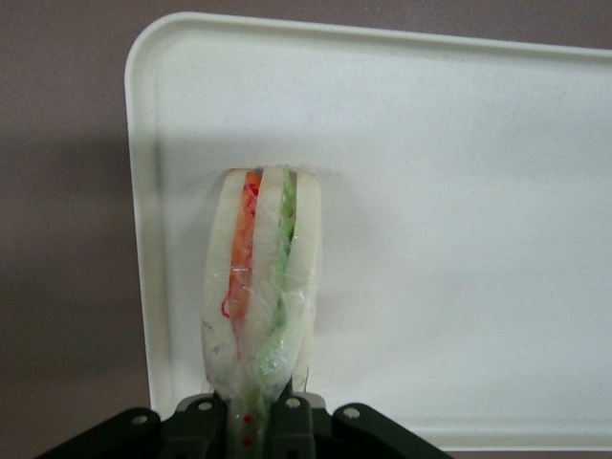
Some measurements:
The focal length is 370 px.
<question>What distance is the sandwich at (260,287) from the camera at? Roughly is fine. Reply in plain English.</question>
<answer>The camera sees the sandwich at (260,287) at a depth of 14cm.</answer>
<question>Next: depth of the point at (273,66) minus depth of the point at (310,445). Roughly is fine. Reply in plain English.</question>
<answer>The front-to-back separation from the point at (310,445) back to the point at (273,66) is 11cm.</answer>
<question>Range to the cream tray at (459,191)? Roughly is fine. Reply in plain English.</question>
<answer>The scene depth at the cream tray at (459,191) is 22cm.</answer>
<question>Given the point at (472,309) and the point at (504,67), return the one farther from the camera. Reply in plain English.</question>
<answer>Of the pair the point at (472,309) and the point at (504,67), the one farther out is the point at (472,309).</answer>
<question>quick check: the point at (99,384) or the point at (213,174) closer to cam? Reply in plain English.</question>
<answer>Of the point at (99,384) and the point at (213,174), the camera is closer to the point at (213,174).</answer>
